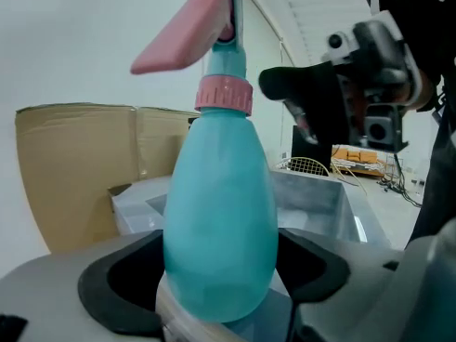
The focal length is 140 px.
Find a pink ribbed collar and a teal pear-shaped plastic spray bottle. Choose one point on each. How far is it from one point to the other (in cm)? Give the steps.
Pink ribbed collar: pixel (223, 94), depth ≈ 7.3 cm
Teal pear-shaped plastic spray bottle: pixel (219, 203), depth ≈ 6.8 cm
Gap in the image plane ≈ 5.8 cm
Depth gap = 7.3 − 6.8 = 0.5 cm
Distance = √(gap in the image plane² + depth gap²) = √(5.8² + 0.5²) = 5.8 cm
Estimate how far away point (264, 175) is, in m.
0.080
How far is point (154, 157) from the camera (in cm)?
39.7
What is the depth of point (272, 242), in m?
0.078
